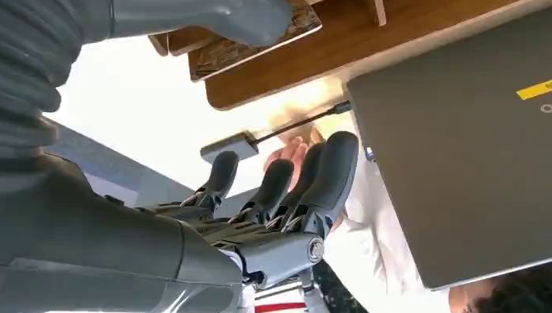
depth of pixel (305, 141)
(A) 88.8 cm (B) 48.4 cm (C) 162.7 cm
B
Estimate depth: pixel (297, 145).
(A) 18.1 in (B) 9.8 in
A
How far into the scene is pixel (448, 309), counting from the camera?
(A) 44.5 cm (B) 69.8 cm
B
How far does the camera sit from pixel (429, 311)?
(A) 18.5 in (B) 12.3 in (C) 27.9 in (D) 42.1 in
C
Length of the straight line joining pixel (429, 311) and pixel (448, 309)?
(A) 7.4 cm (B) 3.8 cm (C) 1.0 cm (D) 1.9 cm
B
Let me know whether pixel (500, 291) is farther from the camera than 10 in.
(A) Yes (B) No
A
